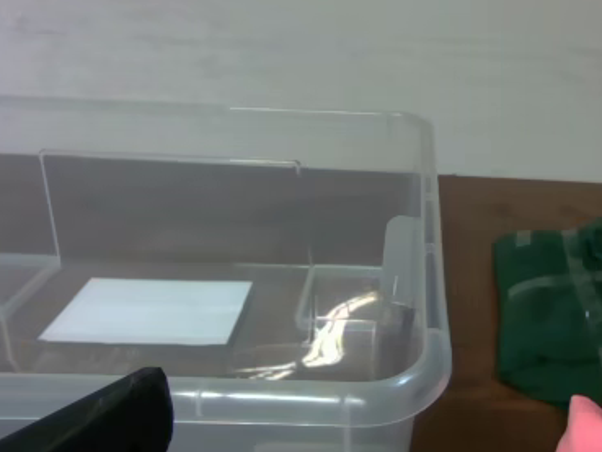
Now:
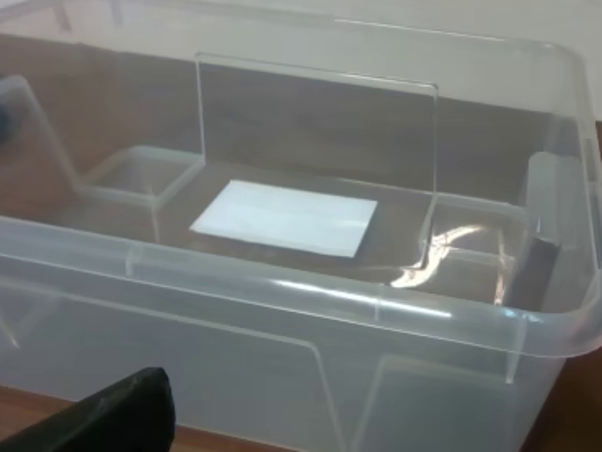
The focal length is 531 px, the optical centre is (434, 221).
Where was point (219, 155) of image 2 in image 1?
[76, 254]
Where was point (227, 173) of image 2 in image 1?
[86, 272]
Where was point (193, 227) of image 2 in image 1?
[43, 336]
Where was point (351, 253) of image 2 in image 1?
[224, 340]
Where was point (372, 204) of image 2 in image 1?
[247, 285]
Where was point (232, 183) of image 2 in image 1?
[91, 282]
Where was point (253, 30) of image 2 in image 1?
[102, 122]
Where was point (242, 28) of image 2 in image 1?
[89, 122]
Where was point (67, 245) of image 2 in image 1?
out of view
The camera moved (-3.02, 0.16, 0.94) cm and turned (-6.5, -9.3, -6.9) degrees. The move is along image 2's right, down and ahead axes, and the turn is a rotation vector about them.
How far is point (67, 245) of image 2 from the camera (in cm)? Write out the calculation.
Match in image 1: out of view, so can't triangulate
Depth by eye ≈ 17.7 cm
